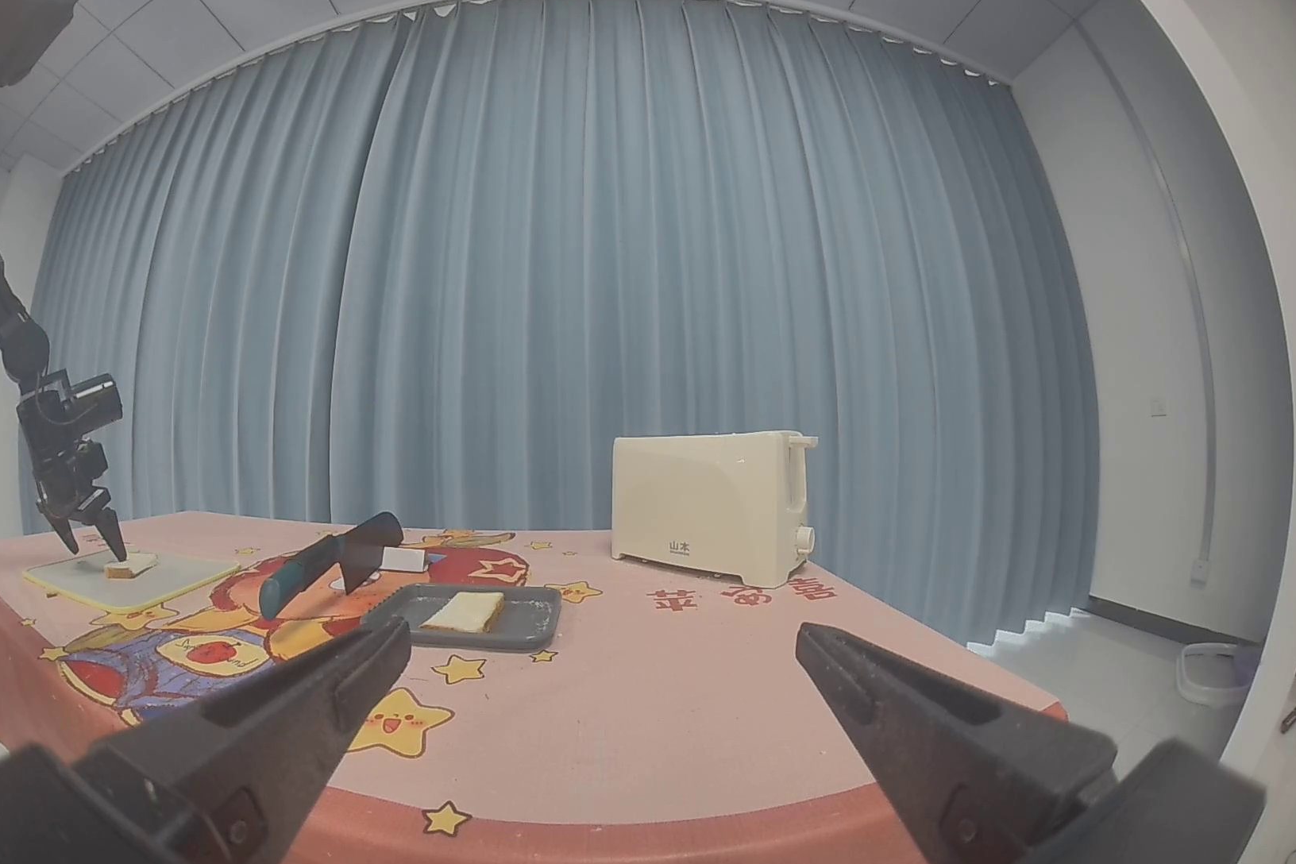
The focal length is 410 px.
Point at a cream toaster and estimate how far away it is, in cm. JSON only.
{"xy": [708, 505], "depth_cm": 43.4}
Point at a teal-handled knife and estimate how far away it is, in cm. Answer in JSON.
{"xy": [321, 560], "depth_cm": 31.0}
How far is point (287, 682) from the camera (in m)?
0.058
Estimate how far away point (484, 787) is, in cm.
14.5
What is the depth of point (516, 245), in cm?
123.3
